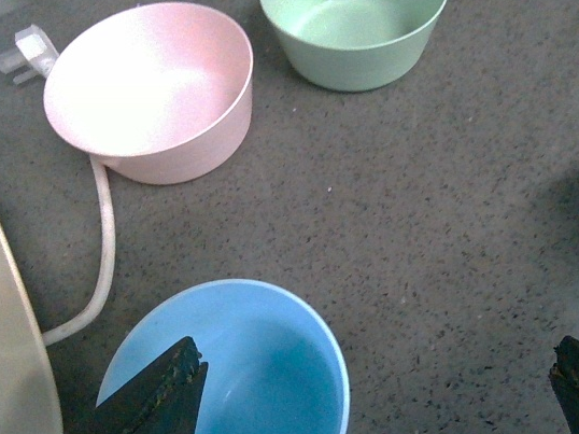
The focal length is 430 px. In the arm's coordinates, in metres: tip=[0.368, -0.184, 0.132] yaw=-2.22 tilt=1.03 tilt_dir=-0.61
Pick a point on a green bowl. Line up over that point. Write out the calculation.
Green bowl: pixel (349, 39)
Where the gripper would land: (358, 416)
Gap right in the image ≈ -0.004 m
Gap up in the image ≈ 0.249 m
Image right, in the arm's axes = (cos(yaw), sin(yaw)) = (cos(-2.22), sin(-2.22)) = (-0.605, -0.797)
Image up, in the arm's axes = (-sin(yaw), cos(yaw)) = (0.797, -0.605)
Move = gap right · image right + gap up · image up = -0.004 · (-0.605, -0.797) + 0.249 · (0.797, -0.605) = (0.201, -0.147) m
New position = tip + move = (0.368, -0.184) + (0.201, -0.147) = (0.569, -0.331) m
Length of the move = √(0.201² + (-0.147)²) = 0.249 m
Lined up before moving (within 0.02 m)? 0.249 ≥ 0.02, so no
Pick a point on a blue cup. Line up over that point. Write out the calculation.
Blue cup: pixel (272, 418)
Where the gripper would land: (358, 416)
Gap right in the image ≈ -0.041 m
Gap up in the image ≈ -0.002 m
Image right, in the arm's axes = (cos(yaw), sin(yaw)) = (cos(-2.22), sin(-2.22)) = (-0.605, -0.797)
Image up, in the arm's axes = (-sin(yaw), cos(yaw)) = (0.797, -0.605)
Move = gap right · image right + gap up · image up = -0.041 · (-0.605, -0.797) + (-0.002) · (0.797, -0.605) = (0.023, 0.034) m
New position = tip + move = (0.368, -0.184) + (0.023, 0.034) = (0.391, -0.150) m
Length of the move = √(0.023² + 0.034²) = 0.041 m
Lined up before moving (within 0.02 m)? 0.041 ≥ 0.02, so no
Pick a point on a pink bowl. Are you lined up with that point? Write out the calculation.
Pink bowl: pixel (149, 93)
Where the gripper would land: (358, 416)
Gap right in the image ≈ -0.138 m
Gap up in the image ≈ 0.199 m
Image right, in the arm's axes = (cos(yaw), sin(yaw)) = (cos(-2.22), sin(-2.22)) = (-0.605, -0.797)
Image up, in the arm's axes = (-sin(yaw), cos(yaw)) = (0.797, -0.605)
Move = gap right · image right + gap up · image up = -0.138 · (-0.605, -0.797) + 0.199 · (0.797, -0.605) = (0.242, -0.010) m
New position = tip + move = (0.368, -0.184) + (0.242, -0.010) = (0.610, -0.194) m
Length of the move = √(0.242² + (-0.010)²) = 0.242 m
Lined up (within 0.02 m)? 0.242 ≥ 0.02, so no
